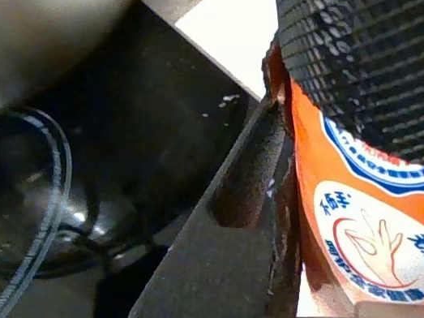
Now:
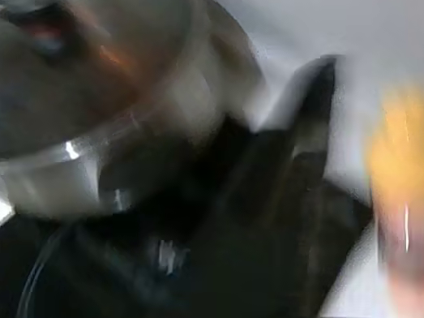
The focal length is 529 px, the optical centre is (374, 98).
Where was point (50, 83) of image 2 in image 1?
out of view
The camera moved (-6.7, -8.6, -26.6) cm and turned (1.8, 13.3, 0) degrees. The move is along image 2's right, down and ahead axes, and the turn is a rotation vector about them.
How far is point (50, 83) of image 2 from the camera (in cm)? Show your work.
Same point in image 1: out of view, so can't triangulate
Depth by eye ≈ 45.6 cm
